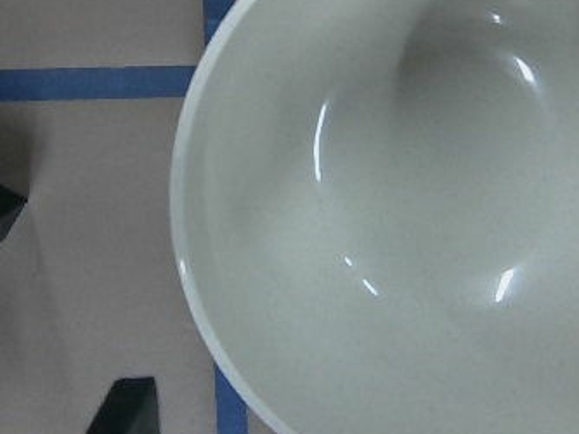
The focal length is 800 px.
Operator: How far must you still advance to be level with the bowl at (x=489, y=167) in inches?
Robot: About 3.9 in
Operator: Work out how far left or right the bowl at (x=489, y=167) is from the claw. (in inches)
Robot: Right by 1.4 in
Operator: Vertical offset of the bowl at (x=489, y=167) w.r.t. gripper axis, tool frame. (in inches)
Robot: Up by 1.0 in
